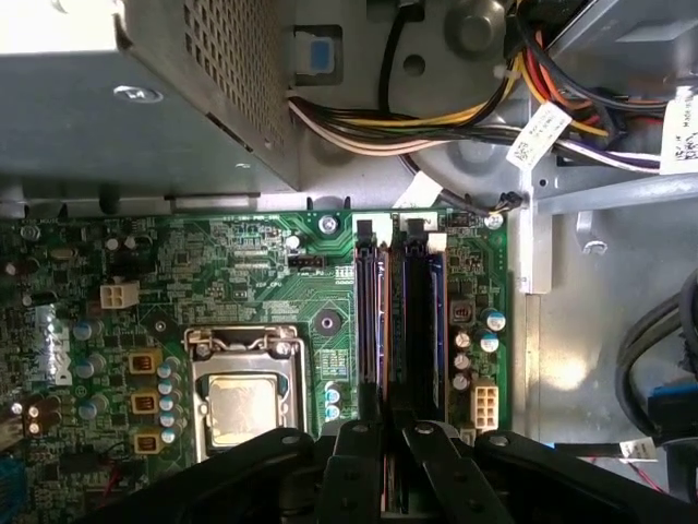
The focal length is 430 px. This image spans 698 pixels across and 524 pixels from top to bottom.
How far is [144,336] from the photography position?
193mm

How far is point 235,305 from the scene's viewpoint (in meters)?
0.192

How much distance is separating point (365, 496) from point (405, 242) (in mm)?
111

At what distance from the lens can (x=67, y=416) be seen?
19.7 cm

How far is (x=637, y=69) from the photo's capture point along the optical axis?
0.513 feet

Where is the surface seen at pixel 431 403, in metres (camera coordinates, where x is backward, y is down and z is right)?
(-0.172, 0.054, 0.033)

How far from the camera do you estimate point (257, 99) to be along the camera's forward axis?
115mm

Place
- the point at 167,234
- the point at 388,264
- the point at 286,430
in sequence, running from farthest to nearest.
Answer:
the point at 167,234 > the point at 388,264 > the point at 286,430

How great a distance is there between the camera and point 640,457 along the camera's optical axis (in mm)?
178

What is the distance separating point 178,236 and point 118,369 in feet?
0.220

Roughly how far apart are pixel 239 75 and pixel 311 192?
103 mm

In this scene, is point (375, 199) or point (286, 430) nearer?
point (286, 430)

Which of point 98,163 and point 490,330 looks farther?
point 490,330

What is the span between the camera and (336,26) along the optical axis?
19.3 centimetres

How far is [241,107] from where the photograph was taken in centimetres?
9.6

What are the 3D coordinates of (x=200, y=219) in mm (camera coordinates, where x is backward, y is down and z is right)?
(-190, -21, -66)

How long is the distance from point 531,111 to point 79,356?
0.229 metres

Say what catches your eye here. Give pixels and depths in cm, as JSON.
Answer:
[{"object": "metal power supply", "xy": [110, 98], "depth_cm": 6.2}, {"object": "processor socket", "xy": [242, 405], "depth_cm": 19.1}, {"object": "look-alike dark stick", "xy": [411, 317], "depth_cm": 17.5}]
